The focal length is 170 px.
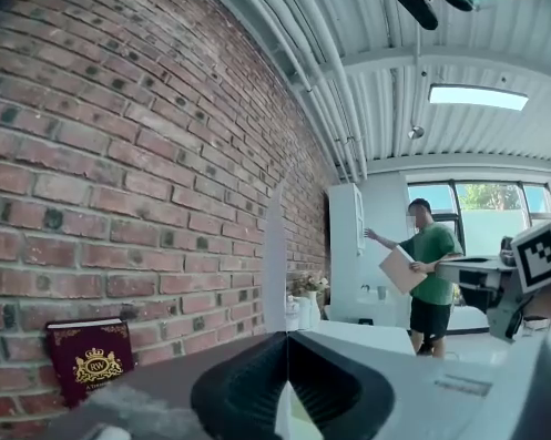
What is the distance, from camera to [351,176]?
252.4cm

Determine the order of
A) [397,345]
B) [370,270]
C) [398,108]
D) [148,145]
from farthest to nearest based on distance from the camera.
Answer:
1. [370,270]
2. [398,108]
3. [397,345]
4. [148,145]

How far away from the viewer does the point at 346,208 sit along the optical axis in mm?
1525

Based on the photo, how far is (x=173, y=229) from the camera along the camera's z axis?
0.393m

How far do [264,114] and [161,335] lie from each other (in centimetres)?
103.9

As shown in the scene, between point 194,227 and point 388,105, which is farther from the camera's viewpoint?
point 388,105

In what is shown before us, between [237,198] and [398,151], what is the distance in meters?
2.823

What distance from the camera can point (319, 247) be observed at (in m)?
1.411

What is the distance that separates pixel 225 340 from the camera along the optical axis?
454mm

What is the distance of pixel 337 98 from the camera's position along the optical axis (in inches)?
56.16

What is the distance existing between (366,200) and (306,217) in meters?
1.806

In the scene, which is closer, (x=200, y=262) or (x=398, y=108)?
(x=200, y=262)

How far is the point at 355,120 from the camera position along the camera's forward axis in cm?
148.7

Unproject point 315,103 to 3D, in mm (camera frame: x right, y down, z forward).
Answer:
(345, -1065, 1365)

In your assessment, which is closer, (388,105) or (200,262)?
(200,262)

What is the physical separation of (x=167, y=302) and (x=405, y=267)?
151.0 centimetres

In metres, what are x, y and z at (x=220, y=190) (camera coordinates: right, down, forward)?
(-0.185, -0.103, 0.549)

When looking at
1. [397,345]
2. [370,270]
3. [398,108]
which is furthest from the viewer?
[370,270]

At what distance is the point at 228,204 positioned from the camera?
0.576 meters

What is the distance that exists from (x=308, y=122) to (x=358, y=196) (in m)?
0.929

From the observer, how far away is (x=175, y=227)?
1.309 ft

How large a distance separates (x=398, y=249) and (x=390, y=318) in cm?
59.4

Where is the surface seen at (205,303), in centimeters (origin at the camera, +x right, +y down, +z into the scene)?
(-20.9, 23.9, 43.0)
